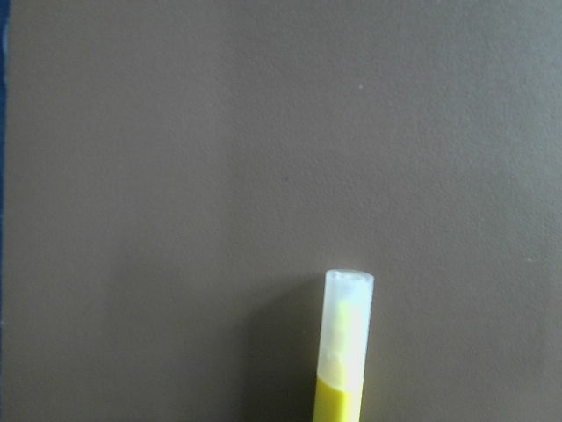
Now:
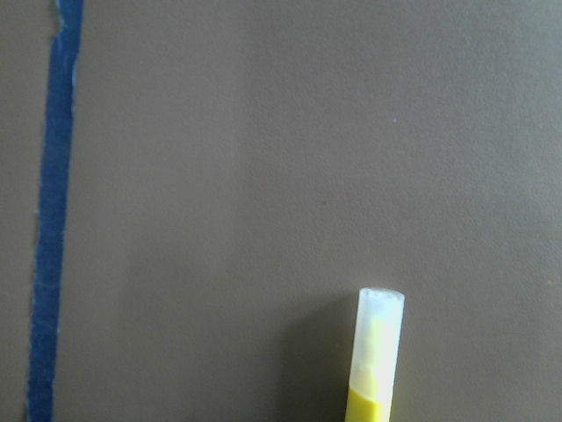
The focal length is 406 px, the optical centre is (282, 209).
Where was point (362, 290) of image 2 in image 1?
[328, 272]
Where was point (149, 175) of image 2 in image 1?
[93, 151]
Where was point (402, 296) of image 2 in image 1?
[371, 277]
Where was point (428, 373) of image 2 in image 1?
[401, 359]
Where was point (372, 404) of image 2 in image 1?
[341, 394]
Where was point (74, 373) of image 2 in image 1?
[19, 369]
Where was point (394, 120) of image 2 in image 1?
[360, 86]
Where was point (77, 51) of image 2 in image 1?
[7, 14]
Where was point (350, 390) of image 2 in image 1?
[318, 380]
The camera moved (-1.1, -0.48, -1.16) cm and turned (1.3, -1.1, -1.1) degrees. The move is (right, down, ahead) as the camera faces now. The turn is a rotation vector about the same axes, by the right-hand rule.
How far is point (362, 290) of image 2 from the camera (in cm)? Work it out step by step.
Match in image 1: (328, 272)
Lens distortion: small
With the camera's turn undone = (328, 272) rotated by (-1.3, 1.1, 1.1) degrees = (335, 283)
Disparity in x = 335 - 362 = -27 px
Pixels from centre = 335 - 282 = 53 px
Depth = (focal length * move right - pixels from centre * move ahead) / disparity = (406 * (-1.1) - 53 * (-1.16)) / (-27) = (-446.6 - (-61.48)) / (-27) = -385.12 / (-27) = 14.3 cm
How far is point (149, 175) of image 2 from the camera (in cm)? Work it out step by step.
Match in image 1: (93, 151)
Lens distortion: small
With the camera's turn undone = (93, 151) rotated by (-1.3, 1.1, 1.1) degrees = (104, 157)
Disparity in x = 104 - 149 = -45 px
Pixels from centre = 104 - 282 = -178 px
Depth = (focal length * move right - pixels from centre * move ahead) / disparity = (406 * (-1.1) - (-178) * (-1.16)) / (-45) = (-446.6 - 206.48) / (-45) = -653.08 / (-45) = 14.5 cm
